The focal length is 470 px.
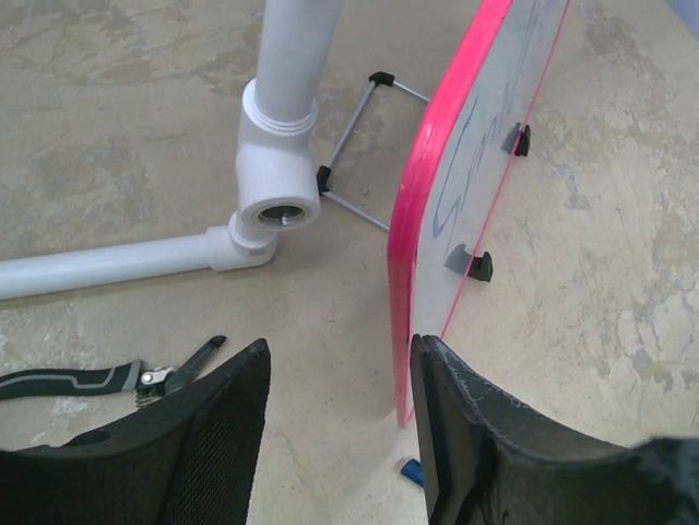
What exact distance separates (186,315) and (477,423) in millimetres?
304

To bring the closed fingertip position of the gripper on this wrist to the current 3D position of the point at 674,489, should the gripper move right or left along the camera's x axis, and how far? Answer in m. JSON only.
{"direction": "right", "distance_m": 0.025}

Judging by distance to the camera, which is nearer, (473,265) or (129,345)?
(129,345)

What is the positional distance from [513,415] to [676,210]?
534 millimetres

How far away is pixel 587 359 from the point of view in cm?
41.2

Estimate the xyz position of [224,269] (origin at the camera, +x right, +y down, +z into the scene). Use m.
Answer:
(-0.094, 0.005, 0.358)

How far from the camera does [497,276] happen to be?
420mm

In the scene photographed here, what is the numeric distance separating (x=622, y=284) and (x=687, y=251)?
0.10 meters

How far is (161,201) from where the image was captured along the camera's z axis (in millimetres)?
375

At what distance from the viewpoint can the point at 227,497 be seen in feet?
0.34

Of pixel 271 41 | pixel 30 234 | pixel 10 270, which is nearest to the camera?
pixel 271 41

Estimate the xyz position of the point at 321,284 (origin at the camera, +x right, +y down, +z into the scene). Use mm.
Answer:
(-22, 18, 381)

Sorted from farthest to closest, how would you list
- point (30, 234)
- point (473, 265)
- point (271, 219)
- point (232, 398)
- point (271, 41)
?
point (473, 265) > point (30, 234) > point (271, 219) > point (271, 41) > point (232, 398)

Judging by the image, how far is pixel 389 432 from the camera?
35.4cm

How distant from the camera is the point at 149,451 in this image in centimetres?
6.8

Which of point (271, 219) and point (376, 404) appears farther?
point (376, 404)

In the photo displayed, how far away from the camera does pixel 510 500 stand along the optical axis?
61mm

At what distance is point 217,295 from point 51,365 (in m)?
0.12

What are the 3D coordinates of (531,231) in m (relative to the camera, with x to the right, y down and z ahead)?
(0.176, -0.030, 0.444)

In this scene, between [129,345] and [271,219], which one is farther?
[129,345]

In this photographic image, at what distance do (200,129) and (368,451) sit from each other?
29.4 centimetres

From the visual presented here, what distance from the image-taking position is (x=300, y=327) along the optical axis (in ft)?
1.20

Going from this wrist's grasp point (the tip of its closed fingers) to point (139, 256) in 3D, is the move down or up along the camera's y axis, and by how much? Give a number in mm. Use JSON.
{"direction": "up", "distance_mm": 30}

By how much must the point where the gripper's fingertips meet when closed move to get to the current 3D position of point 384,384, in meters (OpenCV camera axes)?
(0.028, 0.070, 0.217)

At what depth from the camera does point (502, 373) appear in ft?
1.28

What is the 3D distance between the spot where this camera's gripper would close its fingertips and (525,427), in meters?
0.07

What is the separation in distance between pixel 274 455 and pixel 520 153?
36.3 cm
